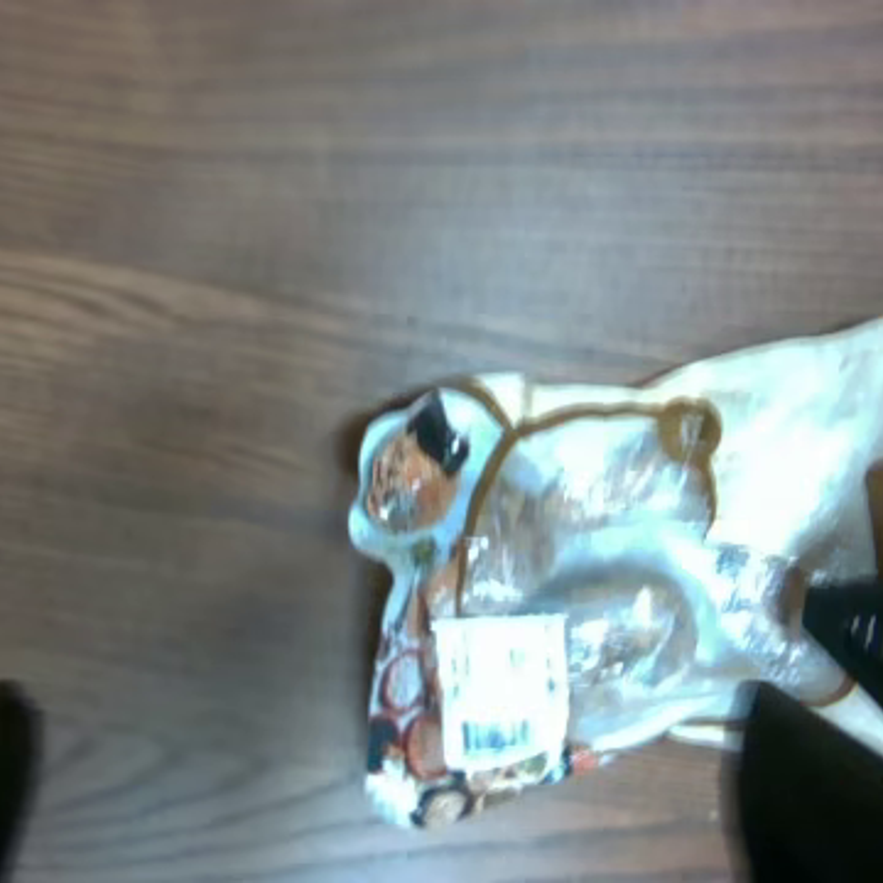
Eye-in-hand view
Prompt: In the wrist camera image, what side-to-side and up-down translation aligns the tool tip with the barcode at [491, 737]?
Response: right 3.9 cm, down 12.3 cm

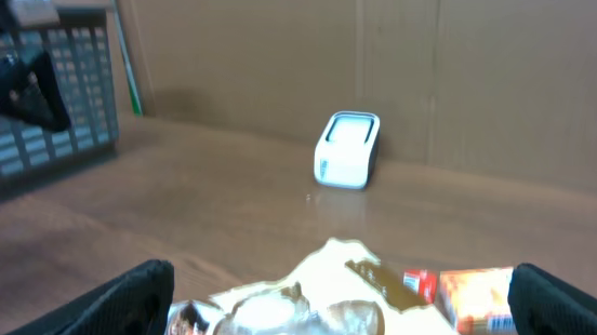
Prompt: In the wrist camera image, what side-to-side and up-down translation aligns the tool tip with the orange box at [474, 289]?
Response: right 12.0 cm, down 17.9 cm

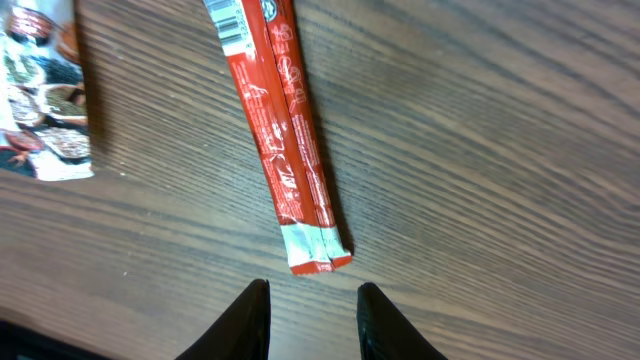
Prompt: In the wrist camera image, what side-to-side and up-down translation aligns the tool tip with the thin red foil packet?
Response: left 2.3 cm, up 7.4 cm

